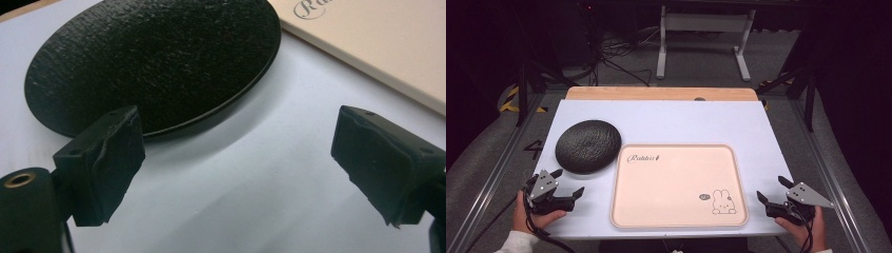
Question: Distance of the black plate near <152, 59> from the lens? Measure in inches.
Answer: The camera is 7.5 inches from the black plate near <152, 59>.

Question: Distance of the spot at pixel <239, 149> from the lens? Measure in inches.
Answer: The camera is 5.5 inches from the spot at pixel <239, 149>.

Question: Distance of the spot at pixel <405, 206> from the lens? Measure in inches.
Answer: The camera is 2.6 inches from the spot at pixel <405, 206>.

